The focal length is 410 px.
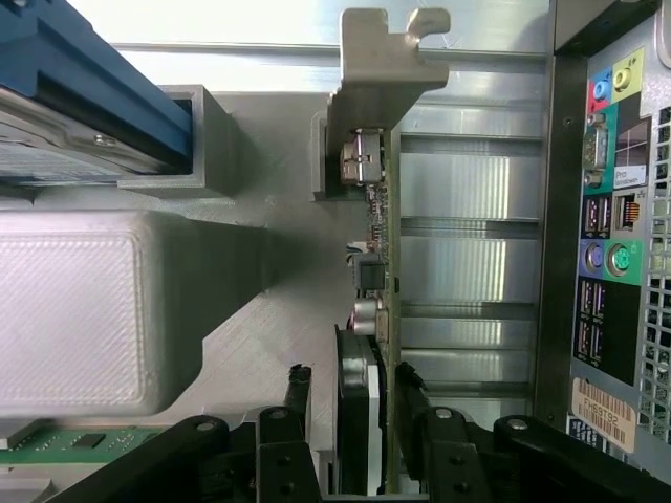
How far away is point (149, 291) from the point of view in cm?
5.4

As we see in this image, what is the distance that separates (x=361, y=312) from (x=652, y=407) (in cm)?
10.8

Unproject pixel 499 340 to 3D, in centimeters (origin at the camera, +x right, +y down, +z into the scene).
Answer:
(8.1, 4.1, 20.2)

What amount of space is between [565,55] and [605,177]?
2.28 inches

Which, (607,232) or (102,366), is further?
(607,232)

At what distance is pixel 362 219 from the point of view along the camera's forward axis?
19.4 centimetres

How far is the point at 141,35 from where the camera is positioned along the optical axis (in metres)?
0.19

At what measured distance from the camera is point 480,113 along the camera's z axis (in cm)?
19.5

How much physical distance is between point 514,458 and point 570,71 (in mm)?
165

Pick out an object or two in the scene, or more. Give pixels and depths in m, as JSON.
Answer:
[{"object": "silver bracket", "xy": [383, 63], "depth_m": 0.072}, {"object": "gpu", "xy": [370, 345], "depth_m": 0.132}]

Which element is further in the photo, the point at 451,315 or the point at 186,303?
the point at 451,315

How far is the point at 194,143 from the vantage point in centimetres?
15.3

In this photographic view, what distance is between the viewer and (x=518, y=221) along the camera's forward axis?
198mm

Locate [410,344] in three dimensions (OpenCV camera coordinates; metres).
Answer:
(0.037, 0.043, 0.203)

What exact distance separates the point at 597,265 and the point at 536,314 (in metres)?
0.04

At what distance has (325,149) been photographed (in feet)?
0.50

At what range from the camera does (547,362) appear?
0.19 metres

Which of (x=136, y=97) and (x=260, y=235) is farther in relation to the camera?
(x=260, y=235)
